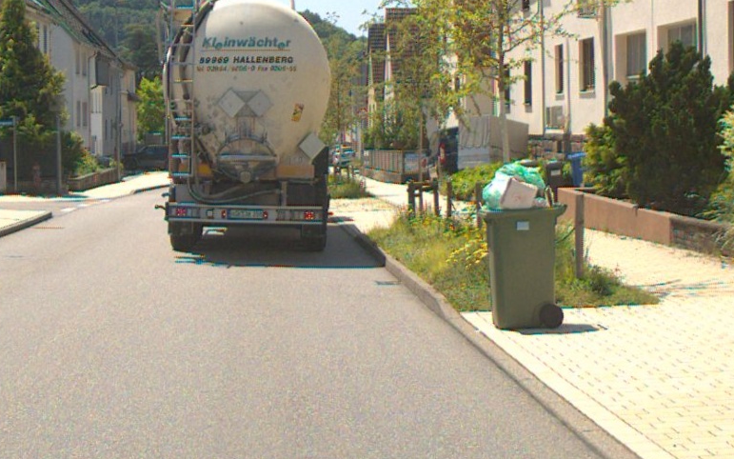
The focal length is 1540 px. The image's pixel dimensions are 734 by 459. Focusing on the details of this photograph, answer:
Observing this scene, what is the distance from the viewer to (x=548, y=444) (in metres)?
8.64

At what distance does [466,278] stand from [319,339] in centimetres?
347

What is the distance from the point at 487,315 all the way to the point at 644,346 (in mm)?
2828

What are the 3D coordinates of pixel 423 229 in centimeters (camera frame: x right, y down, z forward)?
(88, 0, 2455)

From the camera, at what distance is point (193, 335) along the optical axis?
517 inches

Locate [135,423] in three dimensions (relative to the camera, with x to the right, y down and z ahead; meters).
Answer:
(-1.34, 1.07, 8.88)

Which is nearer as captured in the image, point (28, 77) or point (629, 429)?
point (629, 429)

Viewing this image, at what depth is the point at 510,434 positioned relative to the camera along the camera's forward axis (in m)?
8.86

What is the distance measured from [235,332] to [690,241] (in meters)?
9.72

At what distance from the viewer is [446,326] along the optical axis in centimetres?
1426

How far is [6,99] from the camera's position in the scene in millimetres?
51730

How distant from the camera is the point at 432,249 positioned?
810 inches

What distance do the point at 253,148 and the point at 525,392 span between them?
12.1 meters

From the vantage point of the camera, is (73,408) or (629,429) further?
(73,408)

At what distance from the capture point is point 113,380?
1061 cm

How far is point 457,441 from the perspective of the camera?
8.59m

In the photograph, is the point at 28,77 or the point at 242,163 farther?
the point at 28,77

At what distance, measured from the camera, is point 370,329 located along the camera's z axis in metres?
14.0

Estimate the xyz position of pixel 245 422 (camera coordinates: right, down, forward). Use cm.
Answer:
(-71, 107, 898)

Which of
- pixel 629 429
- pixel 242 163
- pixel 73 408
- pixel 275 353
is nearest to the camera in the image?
pixel 629 429

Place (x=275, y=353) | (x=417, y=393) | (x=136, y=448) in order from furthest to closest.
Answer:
(x=275, y=353), (x=417, y=393), (x=136, y=448)

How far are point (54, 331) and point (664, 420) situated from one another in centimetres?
610

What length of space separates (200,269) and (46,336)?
7.55 m
